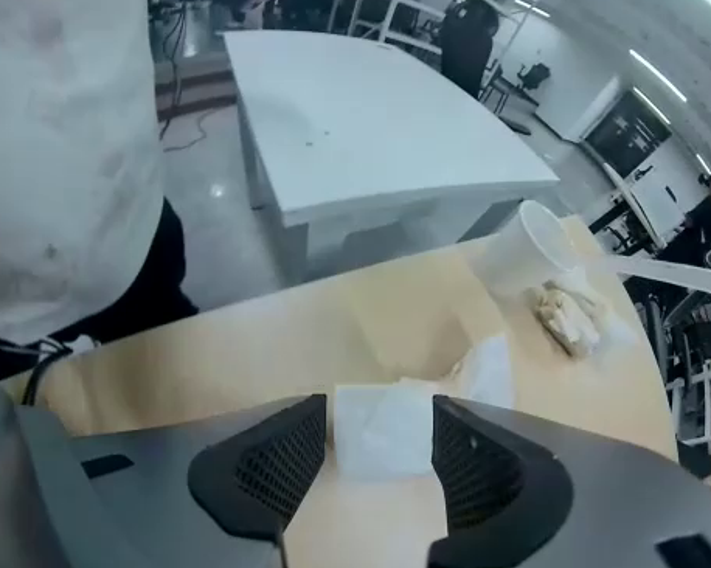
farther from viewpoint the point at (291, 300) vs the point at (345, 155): point at (345, 155)
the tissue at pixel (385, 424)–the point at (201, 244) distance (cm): 118
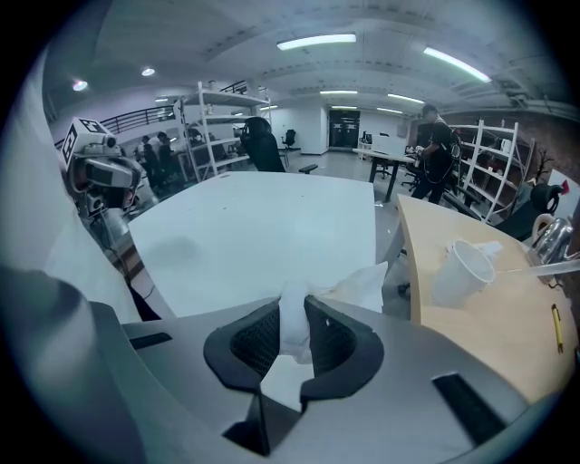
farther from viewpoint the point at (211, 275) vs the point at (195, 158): point at (195, 158)
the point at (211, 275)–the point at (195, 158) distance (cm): 293
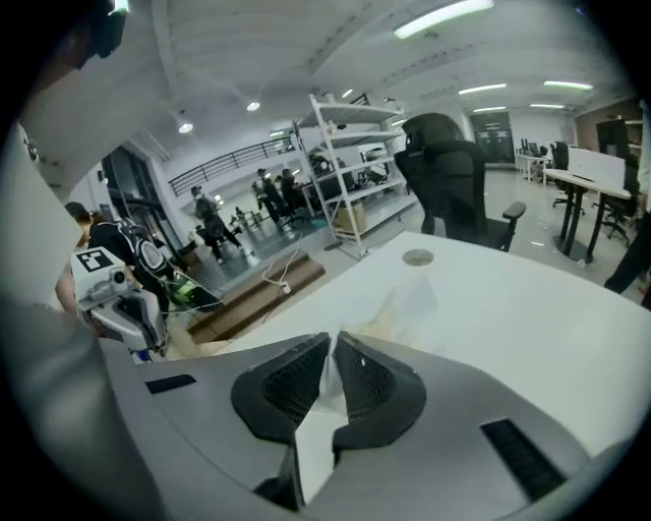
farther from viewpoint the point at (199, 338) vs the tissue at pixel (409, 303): point at (199, 338)
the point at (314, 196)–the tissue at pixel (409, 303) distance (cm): 343
